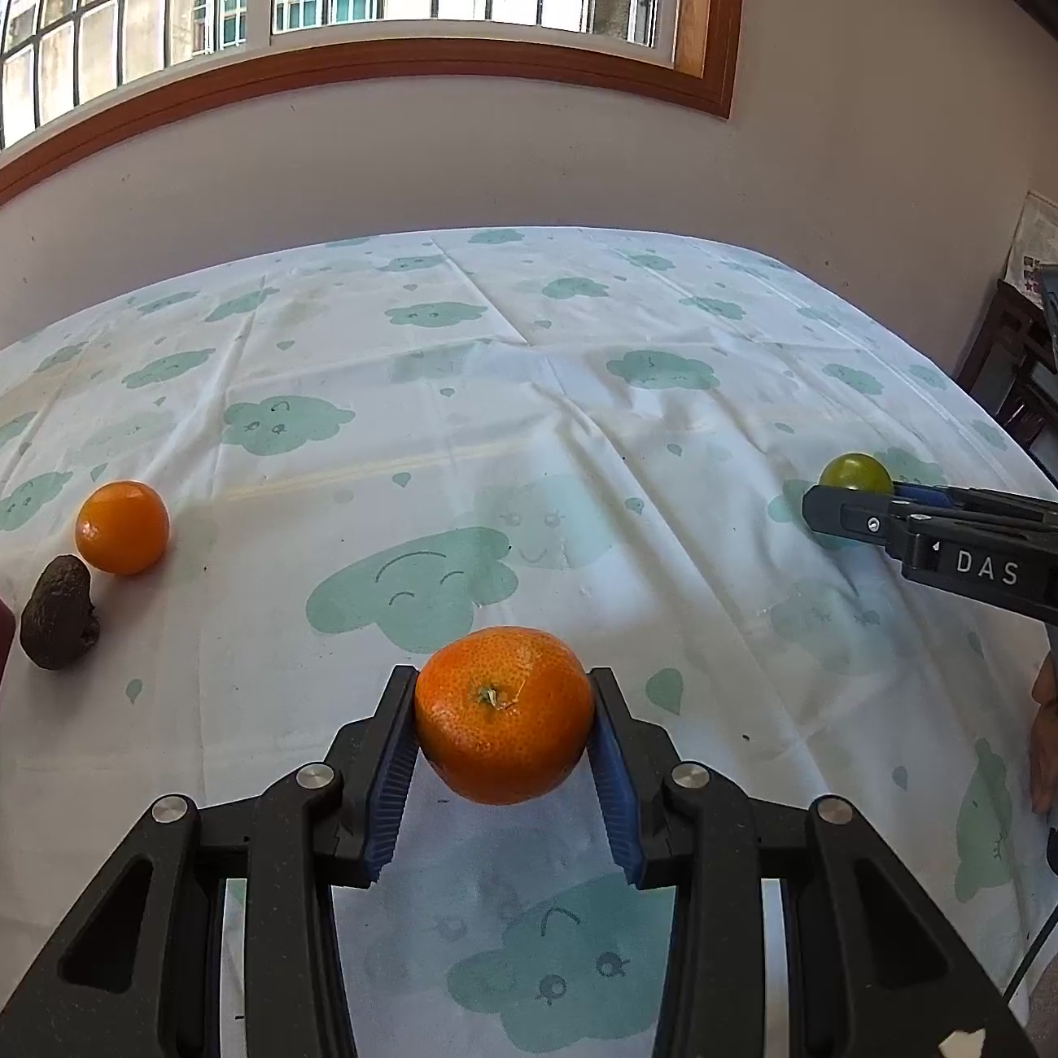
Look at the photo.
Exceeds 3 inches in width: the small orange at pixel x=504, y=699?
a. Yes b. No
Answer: b
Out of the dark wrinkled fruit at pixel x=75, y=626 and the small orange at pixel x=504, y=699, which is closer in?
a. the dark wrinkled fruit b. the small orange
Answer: b
